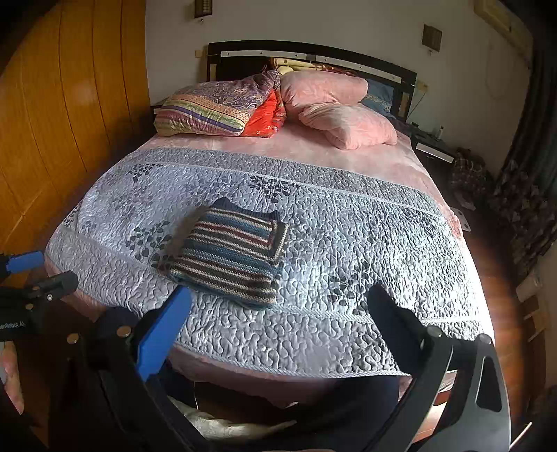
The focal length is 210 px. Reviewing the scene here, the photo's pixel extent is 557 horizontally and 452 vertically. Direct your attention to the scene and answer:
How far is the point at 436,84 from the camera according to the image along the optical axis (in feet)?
4.068

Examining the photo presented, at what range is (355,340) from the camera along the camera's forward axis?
434mm

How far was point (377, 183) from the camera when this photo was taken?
88.2 centimetres

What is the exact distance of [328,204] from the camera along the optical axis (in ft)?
2.476

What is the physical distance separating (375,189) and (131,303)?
0.978 meters

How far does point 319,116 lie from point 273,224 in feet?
2.696

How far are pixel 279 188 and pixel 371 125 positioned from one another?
0.727m

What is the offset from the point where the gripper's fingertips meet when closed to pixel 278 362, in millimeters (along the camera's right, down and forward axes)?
(-4, 252, 264)

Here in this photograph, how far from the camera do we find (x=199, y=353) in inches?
15.53

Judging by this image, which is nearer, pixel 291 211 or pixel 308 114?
pixel 291 211

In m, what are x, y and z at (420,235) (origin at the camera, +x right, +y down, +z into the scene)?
(0.538, 0.027, 0.691)

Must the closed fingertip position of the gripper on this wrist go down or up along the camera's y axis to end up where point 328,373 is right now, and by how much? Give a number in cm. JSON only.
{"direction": "down", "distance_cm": 27.7}

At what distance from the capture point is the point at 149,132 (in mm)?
2091

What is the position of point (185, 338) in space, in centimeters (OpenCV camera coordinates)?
(-21.7, 25.3, 40.5)

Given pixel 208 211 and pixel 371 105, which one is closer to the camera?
pixel 208 211

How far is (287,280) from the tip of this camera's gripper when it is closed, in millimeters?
427

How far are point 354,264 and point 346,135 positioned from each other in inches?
28.42

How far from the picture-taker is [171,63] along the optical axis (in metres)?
1.584

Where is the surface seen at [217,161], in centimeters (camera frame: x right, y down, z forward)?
(-28.3, -30.5, 90.4)

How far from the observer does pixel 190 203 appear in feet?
2.322

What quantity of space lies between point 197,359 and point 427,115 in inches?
95.25

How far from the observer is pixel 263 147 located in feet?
3.317

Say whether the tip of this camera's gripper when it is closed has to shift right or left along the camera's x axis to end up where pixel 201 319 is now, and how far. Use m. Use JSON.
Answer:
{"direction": "left", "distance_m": 0.187}

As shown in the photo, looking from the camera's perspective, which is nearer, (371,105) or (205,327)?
(205,327)

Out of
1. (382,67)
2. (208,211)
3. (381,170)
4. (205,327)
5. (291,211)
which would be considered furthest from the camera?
(382,67)

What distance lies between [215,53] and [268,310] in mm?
2246

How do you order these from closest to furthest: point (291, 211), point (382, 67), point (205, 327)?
point (205, 327), point (291, 211), point (382, 67)
